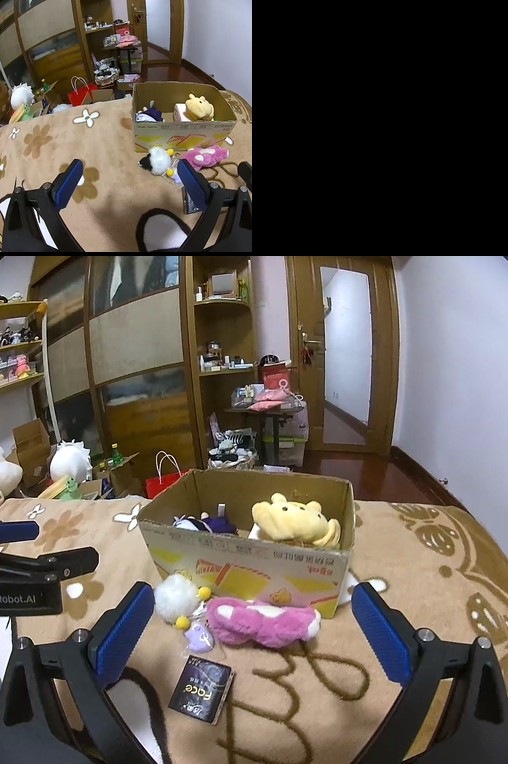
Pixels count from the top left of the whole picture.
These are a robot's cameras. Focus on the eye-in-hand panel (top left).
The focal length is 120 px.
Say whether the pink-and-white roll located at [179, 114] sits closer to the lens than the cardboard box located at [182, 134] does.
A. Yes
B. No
B. No
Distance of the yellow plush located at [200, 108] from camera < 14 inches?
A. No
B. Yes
B. Yes
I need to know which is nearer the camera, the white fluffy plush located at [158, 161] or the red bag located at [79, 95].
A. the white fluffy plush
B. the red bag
A. the white fluffy plush
